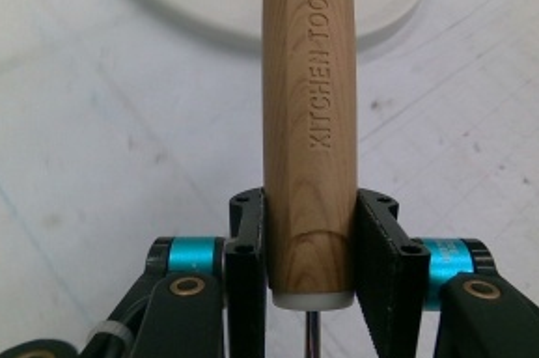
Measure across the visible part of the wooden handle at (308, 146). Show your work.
Real size ≈ 2.3 cm
Edge pixels: (263, 146), (355, 146)
Apparent size = 355 − 263 = 92 px
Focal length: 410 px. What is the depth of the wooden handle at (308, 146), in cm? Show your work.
Distance = focal length × real size ÷ apparent size = 410 × 2.3 ÷ 92 = 10.2 cm
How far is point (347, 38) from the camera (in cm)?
10.0
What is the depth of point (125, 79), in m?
0.194
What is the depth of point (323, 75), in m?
0.096
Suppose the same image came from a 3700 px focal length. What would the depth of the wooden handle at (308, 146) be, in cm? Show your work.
Distance = focal length × real size ÷ apparent size = 3700 × 2.3 ÷ 92 = 92.5 cm
